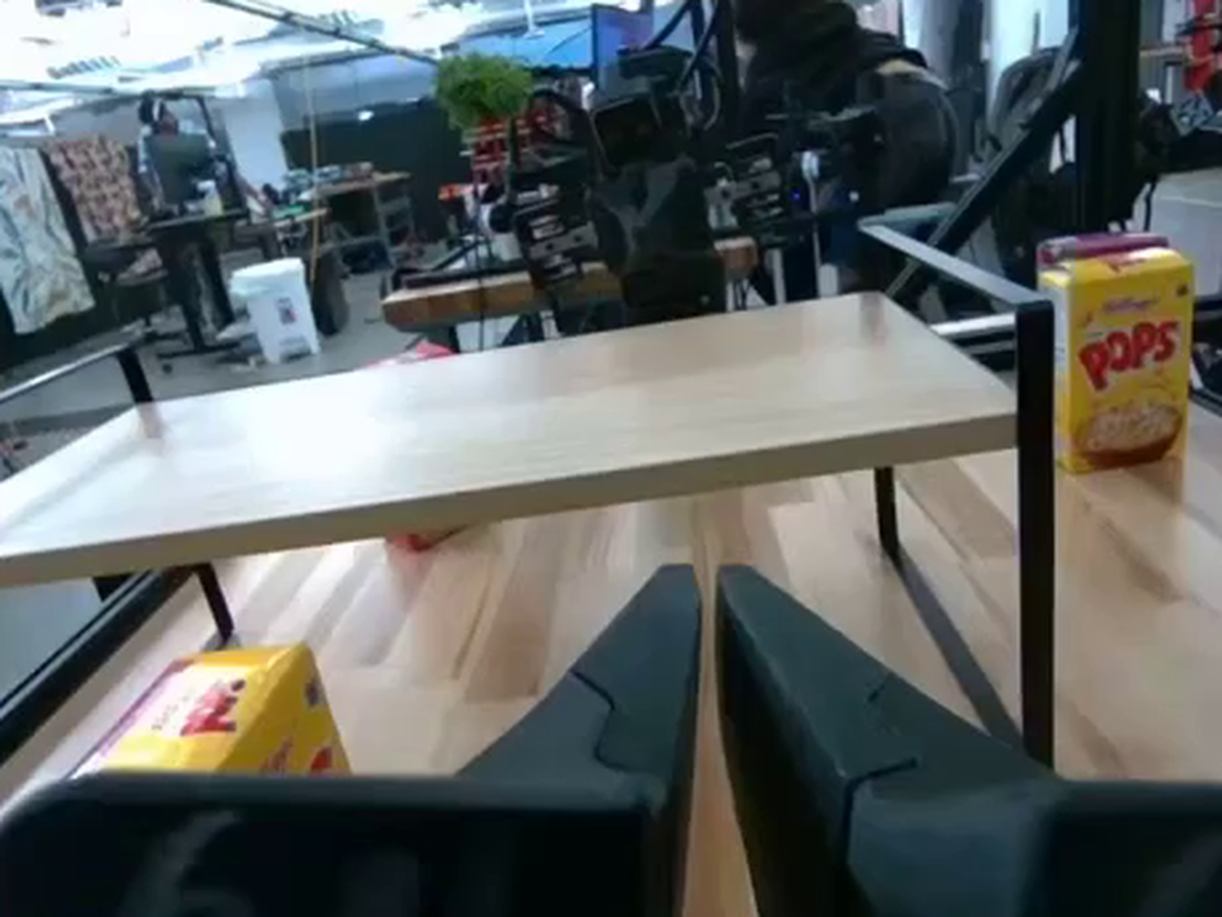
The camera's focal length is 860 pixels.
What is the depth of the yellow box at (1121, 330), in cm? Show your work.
Real span ≈ 12.9 cm
Edge pixels: (1114, 256), (1136, 462)
Span in pixels = √((1136 − 1114)² + (462 − 256)²) = 207 px
Depth = focal length × real span / span in pixels = 860 × 12.9 / 207 = 53.6 cm
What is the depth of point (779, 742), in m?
0.07
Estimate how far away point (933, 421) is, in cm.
26.9
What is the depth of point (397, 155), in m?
3.92
